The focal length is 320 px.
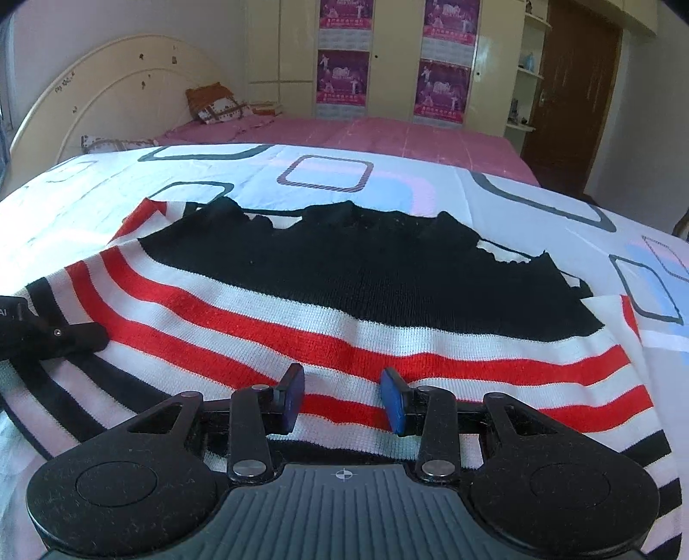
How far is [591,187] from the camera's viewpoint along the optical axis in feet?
7.942

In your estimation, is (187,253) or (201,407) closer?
(201,407)

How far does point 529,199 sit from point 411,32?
7.033 ft

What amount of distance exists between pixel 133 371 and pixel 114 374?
1.4cm

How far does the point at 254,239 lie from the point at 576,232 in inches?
14.91

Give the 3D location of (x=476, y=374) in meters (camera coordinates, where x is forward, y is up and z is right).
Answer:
(0.160, -0.041, 0.071)

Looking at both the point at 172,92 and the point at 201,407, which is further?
the point at 172,92

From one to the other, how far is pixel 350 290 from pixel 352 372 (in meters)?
0.060

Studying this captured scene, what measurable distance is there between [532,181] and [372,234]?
47.33 inches

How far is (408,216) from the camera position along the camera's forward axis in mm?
296

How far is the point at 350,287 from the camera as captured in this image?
0.660ft

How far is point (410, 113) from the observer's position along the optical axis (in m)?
2.070

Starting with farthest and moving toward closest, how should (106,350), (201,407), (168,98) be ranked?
1. (168,98)
2. (106,350)
3. (201,407)

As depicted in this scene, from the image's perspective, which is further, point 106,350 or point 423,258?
point 423,258

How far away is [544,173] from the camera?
2495 millimetres

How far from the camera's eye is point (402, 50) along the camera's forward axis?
68.78 inches

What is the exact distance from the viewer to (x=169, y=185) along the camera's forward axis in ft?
1.164

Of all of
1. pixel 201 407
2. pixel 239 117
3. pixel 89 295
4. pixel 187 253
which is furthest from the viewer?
pixel 239 117

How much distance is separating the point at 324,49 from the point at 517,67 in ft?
4.683

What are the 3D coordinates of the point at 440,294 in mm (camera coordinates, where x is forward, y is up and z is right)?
(208, 2, 64)

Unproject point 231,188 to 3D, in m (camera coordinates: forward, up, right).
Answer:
(0.347, 0.130, -0.134)

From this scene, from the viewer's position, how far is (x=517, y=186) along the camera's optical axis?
1.351 ft

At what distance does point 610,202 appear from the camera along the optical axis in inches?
84.24
